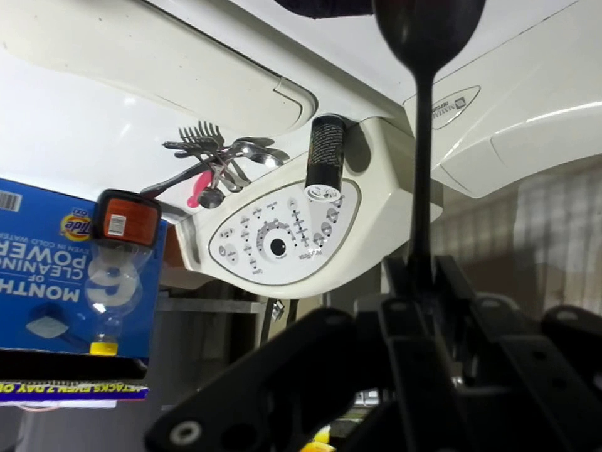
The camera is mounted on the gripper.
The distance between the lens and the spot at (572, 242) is 0.662 m.
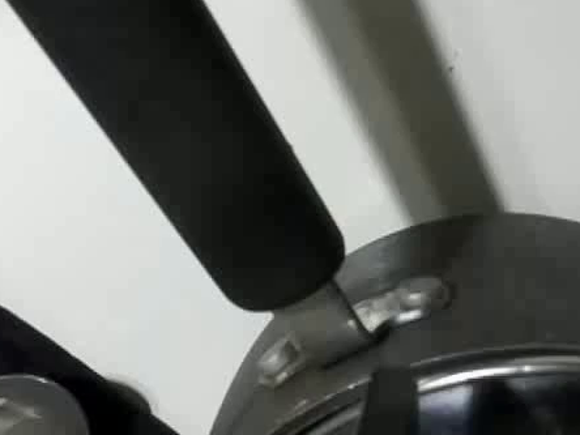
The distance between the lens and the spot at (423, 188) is 0.293 m.
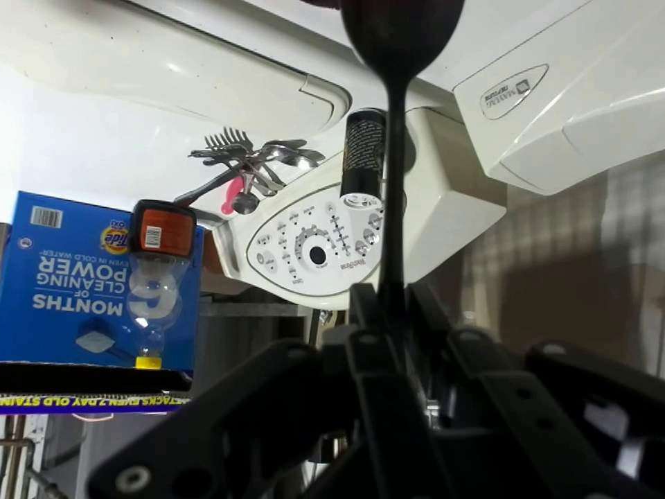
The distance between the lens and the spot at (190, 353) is 0.807 m.
